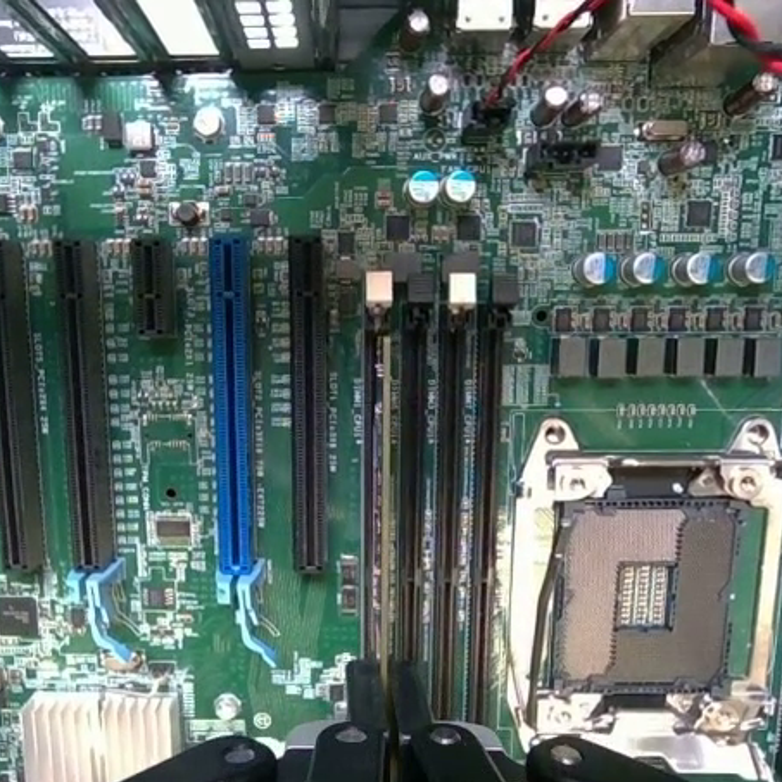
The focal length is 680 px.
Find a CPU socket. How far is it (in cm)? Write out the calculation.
Pixel: (641, 596)
Opposite edges: (505, 579), (777, 600)
Size in pixels = √((777 - 505)² + (600 - 579)²) = 273 px
Actual size ≈ 8.0 cm
Distance = focal length × actual size / size in pixels = 680 × 8.0 / 273 = 19.9 cm
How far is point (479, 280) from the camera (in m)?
0.182
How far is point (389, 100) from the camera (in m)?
0.176
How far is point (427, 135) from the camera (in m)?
0.177
